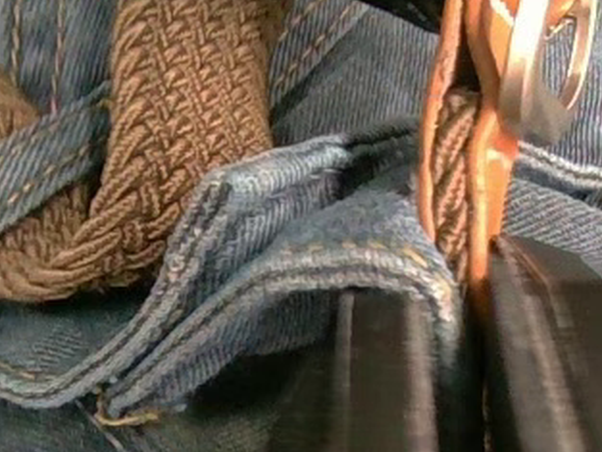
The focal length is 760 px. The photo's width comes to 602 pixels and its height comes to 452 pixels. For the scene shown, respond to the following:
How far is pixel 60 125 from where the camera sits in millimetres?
126

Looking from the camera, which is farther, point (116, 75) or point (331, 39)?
point (331, 39)

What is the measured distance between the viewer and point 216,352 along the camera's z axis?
0.099 m

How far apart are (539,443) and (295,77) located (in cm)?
10.2

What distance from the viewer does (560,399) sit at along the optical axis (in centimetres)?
6.1

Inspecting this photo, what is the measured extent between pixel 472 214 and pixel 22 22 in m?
0.107

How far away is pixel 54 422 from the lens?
0.405 ft

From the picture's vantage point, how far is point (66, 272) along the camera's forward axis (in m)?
0.115

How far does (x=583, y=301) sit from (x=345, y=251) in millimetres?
24

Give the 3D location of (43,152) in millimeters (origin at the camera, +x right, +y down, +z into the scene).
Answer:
(-40, -11, 125)

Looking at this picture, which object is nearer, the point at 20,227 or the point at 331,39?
the point at 20,227

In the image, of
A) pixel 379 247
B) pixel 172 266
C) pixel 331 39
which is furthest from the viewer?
pixel 331 39

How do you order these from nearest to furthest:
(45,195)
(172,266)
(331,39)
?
1. (172,266)
2. (45,195)
3. (331,39)

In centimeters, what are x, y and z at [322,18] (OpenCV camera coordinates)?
(0.5, -4.2, 15.4)

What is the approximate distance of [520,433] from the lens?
2.36 inches

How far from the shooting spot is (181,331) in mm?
98

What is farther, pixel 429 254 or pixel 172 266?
pixel 172 266

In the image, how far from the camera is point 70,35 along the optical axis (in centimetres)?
14.8

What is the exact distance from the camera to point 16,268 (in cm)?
11.9

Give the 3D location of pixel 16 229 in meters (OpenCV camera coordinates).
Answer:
(-0.043, 0.001, 0.123)

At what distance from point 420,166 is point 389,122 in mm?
32

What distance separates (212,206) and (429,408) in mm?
44

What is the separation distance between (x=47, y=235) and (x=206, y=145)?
30 mm
